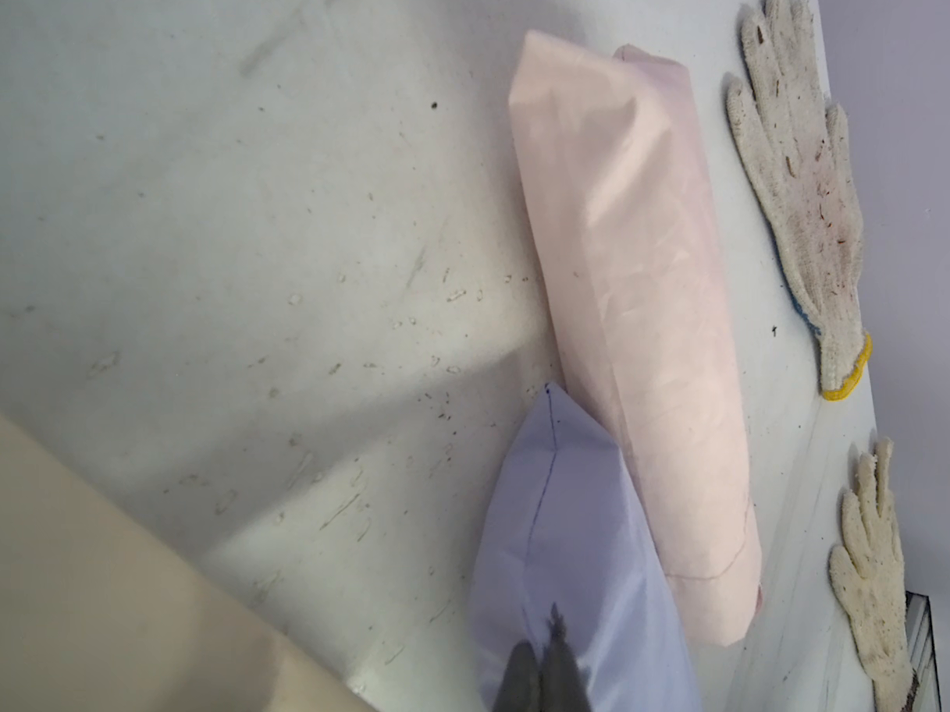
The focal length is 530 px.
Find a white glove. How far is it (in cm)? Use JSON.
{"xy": [787, 131], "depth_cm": 28.9}
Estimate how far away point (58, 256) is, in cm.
8.9
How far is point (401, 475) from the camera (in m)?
0.13
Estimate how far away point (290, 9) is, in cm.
11.5
